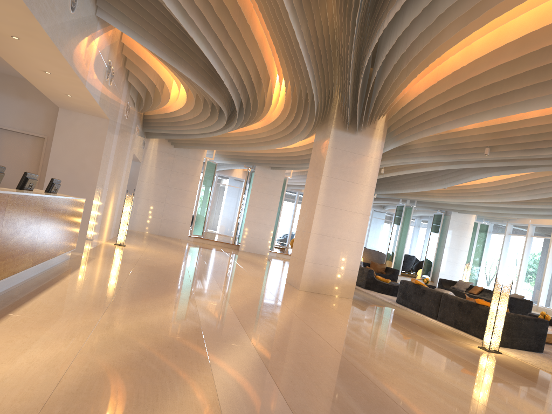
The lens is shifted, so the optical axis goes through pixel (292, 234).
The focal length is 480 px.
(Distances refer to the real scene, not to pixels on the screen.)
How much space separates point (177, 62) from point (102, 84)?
4.16ft

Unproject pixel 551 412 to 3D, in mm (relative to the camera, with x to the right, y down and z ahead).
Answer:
(2486, 1703, 4586)

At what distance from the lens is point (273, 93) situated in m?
10.0

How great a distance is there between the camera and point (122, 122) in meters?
11.0

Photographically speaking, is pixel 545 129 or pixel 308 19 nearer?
pixel 308 19

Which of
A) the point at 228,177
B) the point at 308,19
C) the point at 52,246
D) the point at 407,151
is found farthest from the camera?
the point at 228,177

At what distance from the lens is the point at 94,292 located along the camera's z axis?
5.79 meters

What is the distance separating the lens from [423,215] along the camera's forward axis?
87.3ft

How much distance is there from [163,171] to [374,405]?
16.6 meters

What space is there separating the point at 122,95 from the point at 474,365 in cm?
848

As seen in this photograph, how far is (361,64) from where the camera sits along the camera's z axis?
686 cm

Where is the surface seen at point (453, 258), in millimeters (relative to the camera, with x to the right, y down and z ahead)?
(7353, 1094, 21898)

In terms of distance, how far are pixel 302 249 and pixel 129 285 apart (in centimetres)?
463

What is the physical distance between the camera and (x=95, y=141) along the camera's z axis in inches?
358

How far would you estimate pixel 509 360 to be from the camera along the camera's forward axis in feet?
22.6

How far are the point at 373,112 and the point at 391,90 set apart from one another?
1.58m

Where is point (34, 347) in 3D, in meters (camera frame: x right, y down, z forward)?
(-1.89, 0.83, 3.50)

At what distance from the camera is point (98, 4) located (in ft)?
20.4

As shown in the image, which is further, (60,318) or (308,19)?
(308,19)

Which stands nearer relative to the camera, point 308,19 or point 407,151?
point 308,19

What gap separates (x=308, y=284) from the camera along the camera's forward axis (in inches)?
404

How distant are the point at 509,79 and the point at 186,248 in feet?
36.4

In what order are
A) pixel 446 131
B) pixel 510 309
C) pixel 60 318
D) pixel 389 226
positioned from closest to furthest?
pixel 60 318, pixel 446 131, pixel 510 309, pixel 389 226
